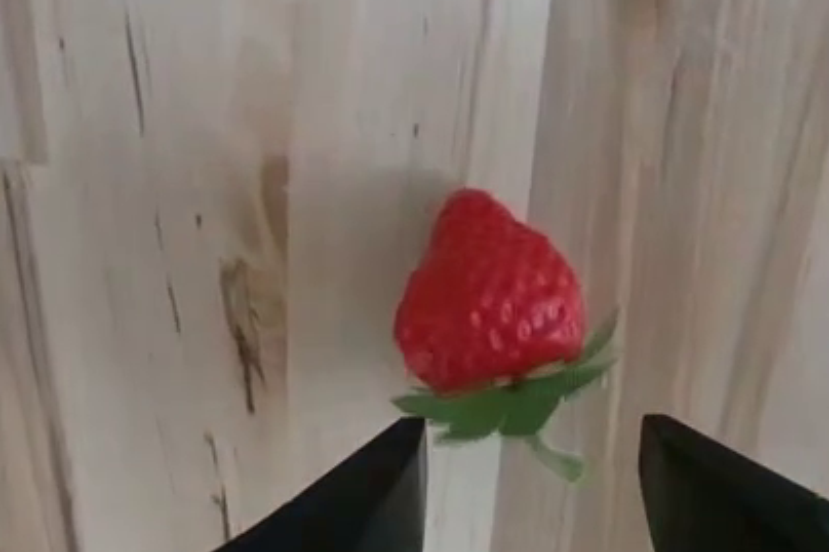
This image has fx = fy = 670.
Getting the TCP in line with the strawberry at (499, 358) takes 0.3 inches left and 0.6 inches up.
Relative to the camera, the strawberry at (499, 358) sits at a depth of 4.1 inches.
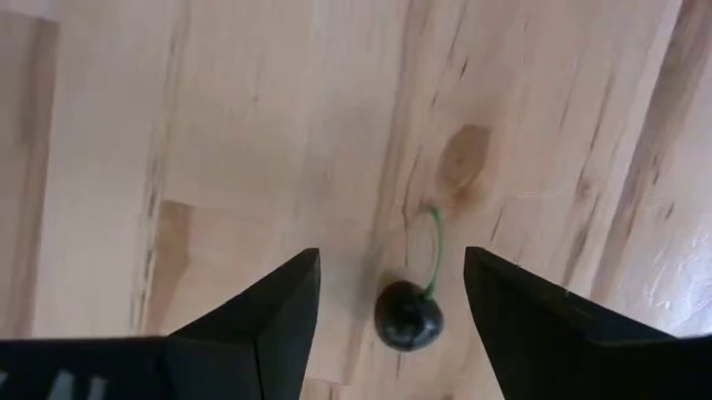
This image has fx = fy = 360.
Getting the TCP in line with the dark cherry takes 0.3 inches right and 1.4 inches down.
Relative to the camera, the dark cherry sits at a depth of 5.6 inches.
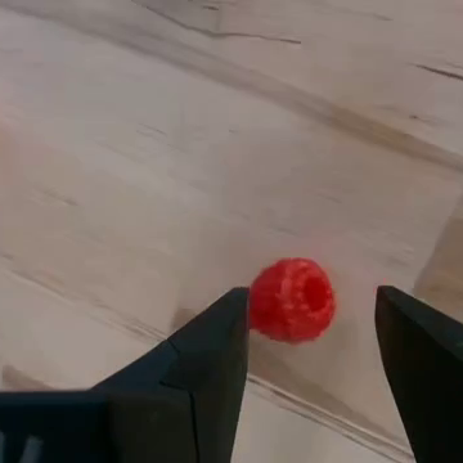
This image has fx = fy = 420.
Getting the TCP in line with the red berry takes 0.3 inches left and 0.0 inches up.
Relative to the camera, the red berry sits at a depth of 4.5 inches.
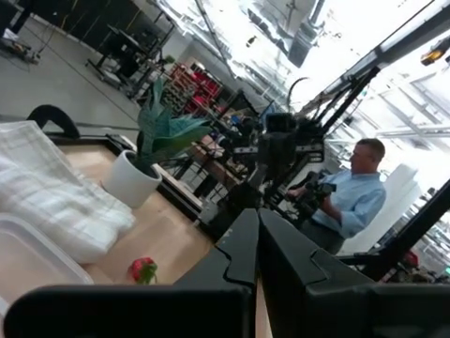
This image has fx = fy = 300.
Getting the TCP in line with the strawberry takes 5.6 inches left and 8.8 inches down.
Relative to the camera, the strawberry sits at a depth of 17.3 inches.
